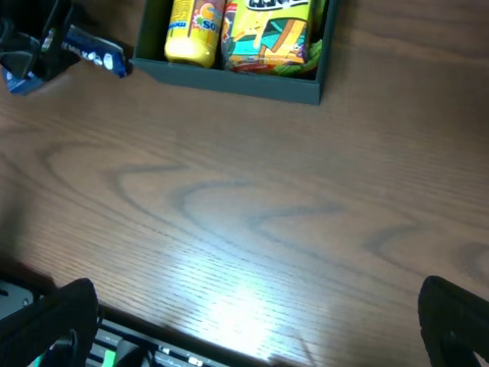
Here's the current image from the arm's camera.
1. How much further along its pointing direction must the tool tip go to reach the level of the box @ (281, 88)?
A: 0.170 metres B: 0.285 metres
B: 0.285 metres
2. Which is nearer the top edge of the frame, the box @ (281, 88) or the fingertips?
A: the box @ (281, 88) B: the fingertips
A: the box @ (281, 88)
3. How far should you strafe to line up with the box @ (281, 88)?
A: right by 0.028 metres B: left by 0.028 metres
A: right by 0.028 metres
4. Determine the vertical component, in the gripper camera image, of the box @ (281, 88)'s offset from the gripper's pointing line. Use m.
up by 0.017 metres
